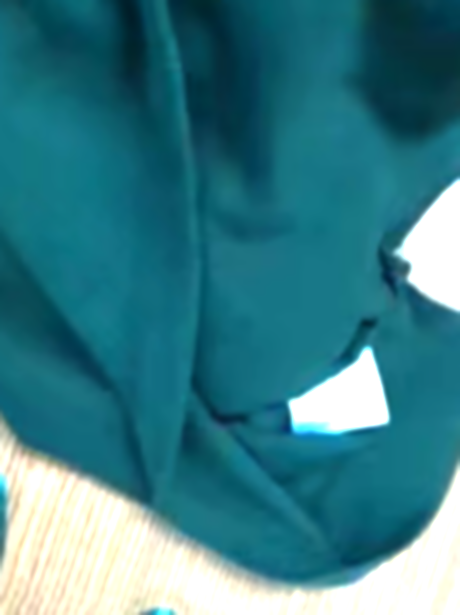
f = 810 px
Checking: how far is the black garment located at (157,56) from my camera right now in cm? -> Around 17.3 centimetres
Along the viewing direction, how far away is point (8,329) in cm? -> Around 23.5 centimetres
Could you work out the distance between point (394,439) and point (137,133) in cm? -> Around 12.6 centimetres
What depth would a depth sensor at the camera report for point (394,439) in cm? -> Around 25.2 centimetres
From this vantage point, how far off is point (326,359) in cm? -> Around 22.1 centimetres
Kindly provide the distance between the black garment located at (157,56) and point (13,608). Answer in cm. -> Around 17.6 centimetres
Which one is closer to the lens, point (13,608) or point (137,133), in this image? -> Point (137,133)
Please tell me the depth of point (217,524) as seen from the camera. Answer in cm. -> Around 24.7 centimetres
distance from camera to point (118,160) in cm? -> Around 19.6 centimetres
